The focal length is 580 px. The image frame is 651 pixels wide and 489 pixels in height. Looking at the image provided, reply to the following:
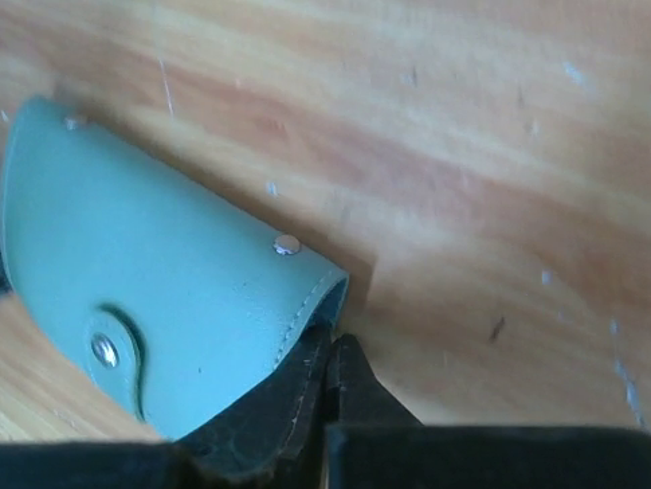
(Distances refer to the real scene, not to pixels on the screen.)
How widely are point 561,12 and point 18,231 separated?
0.516 ft

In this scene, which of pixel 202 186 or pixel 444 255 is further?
pixel 202 186

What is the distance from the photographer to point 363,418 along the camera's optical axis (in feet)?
0.280

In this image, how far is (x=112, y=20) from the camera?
15.6 centimetres

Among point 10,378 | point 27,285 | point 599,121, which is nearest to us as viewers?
point 599,121

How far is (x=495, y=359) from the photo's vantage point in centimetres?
13.0

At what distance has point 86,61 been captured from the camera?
16.5cm

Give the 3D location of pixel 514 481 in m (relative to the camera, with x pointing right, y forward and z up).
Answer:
(0.011, 0.031, -0.013)

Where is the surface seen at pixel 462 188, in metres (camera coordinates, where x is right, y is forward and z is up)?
(0.029, 0.121, 0.012)

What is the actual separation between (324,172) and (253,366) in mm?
49

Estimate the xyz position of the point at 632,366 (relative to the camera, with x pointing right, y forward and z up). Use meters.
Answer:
(0.064, 0.114, -0.025)

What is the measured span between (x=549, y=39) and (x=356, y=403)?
7.4 centimetres

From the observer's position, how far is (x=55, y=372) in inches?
8.95

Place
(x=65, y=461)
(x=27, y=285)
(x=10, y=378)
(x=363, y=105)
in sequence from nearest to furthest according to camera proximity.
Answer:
(x=65, y=461)
(x=363, y=105)
(x=27, y=285)
(x=10, y=378)

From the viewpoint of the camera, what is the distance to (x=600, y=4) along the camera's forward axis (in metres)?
0.099

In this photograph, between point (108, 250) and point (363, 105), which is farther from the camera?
point (108, 250)

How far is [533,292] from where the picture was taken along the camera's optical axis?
0.395 ft

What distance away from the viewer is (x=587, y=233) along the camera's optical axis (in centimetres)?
11.1

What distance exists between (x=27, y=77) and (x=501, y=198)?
0.480 feet

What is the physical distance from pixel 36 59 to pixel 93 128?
0.032m

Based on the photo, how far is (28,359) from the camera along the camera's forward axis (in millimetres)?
235

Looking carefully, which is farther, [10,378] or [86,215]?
[10,378]

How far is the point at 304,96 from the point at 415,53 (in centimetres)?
2.9
